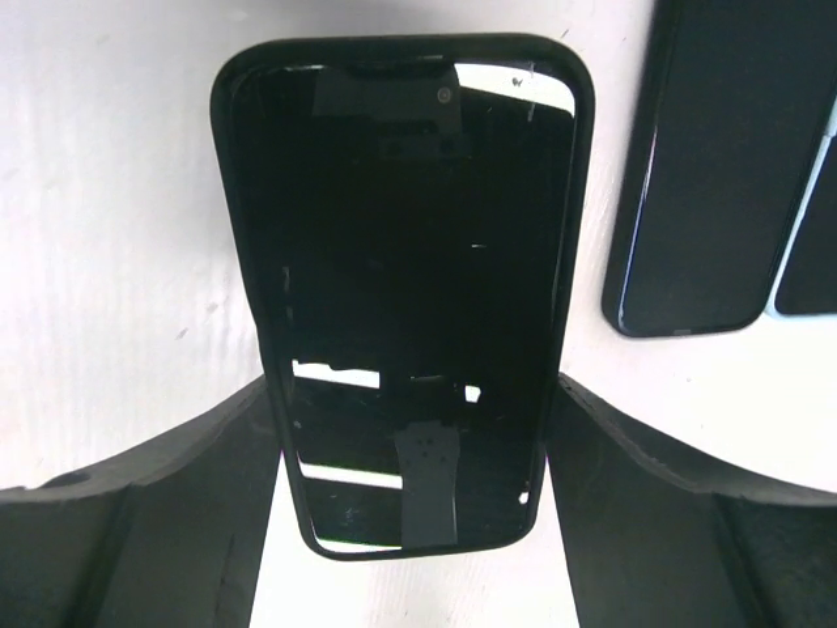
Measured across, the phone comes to 75 millimeters.
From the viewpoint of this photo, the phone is 115 millimeters away.
